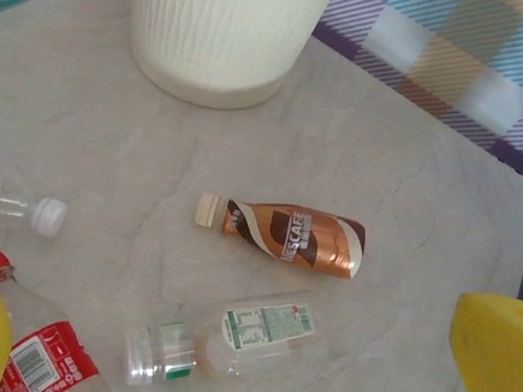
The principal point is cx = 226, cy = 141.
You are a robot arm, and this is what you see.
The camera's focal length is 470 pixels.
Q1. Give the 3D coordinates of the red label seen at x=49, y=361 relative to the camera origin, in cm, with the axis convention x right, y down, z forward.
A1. (-11.8, 14.7, 31.2)

